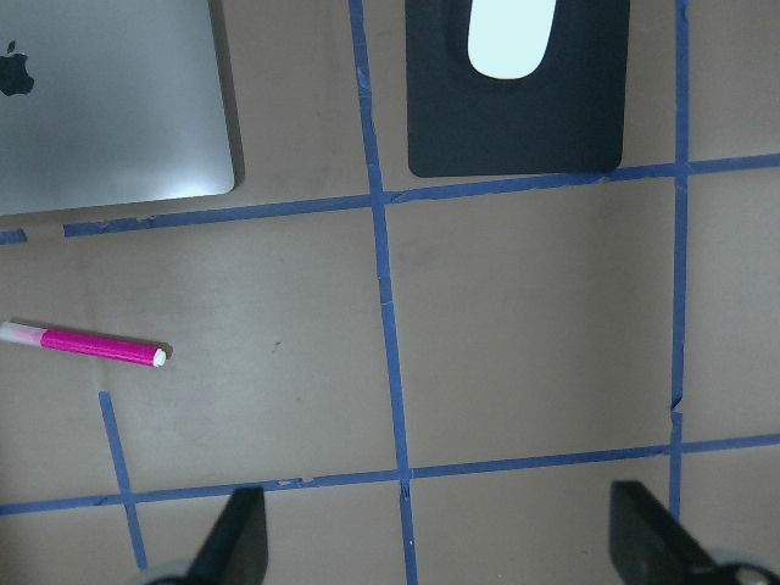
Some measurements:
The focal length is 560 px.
Input: Given the gripper's current pointing direction, how far ahead of the fingertips is the pen?
[A] 12 in
[B] 3 in
[C] 6 in
[D] 25 in
Output: A
Input: does the tool need to go right to center on the mouse
[A] Yes
[B] No
Output: A
Input: As viewed from the wrist camera, by how much is the mouse above or below the gripper's line?
[A] 9 in up
[B] 9 in down
Output: A
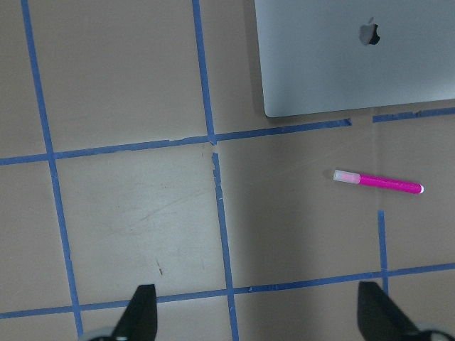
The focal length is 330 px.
Input: Given the gripper's current pointing direction, how far ahead of the fingertips is the notebook?
[A] 42 in
[B] 13 in
[C] 23 in
[D] 7 in
Output: B
Input: does the tool need to go right to center on the pen
[A] Yes
[B] No
Output: A
Input: As viewed from the wrist camera, by how much is the notebook above or below the gripper's line?
[A] 8 in up
[B] 8 in down
Output: A
